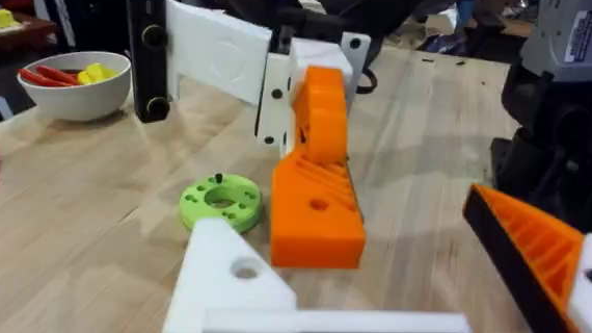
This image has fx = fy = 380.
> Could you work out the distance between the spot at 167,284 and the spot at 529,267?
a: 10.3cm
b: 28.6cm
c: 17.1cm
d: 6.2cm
b: 28.6cm
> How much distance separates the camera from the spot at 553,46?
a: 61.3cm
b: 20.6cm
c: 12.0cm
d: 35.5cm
d: 35.5cm
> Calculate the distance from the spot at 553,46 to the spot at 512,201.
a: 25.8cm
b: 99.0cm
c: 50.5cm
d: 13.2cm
a: 25.8cm
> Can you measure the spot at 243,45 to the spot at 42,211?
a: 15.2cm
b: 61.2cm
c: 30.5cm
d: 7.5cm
c: 30.5cm
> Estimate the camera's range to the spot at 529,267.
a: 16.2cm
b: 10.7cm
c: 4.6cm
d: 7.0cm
a: 16.2cm
